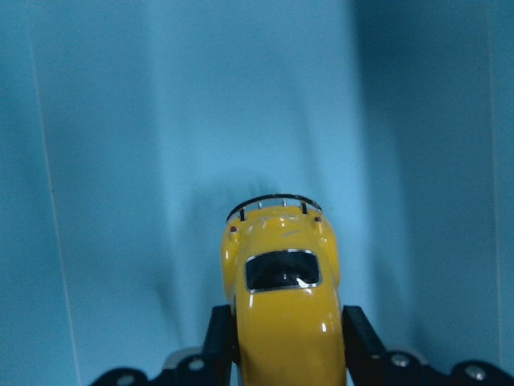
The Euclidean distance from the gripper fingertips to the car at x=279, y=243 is 5 cm.
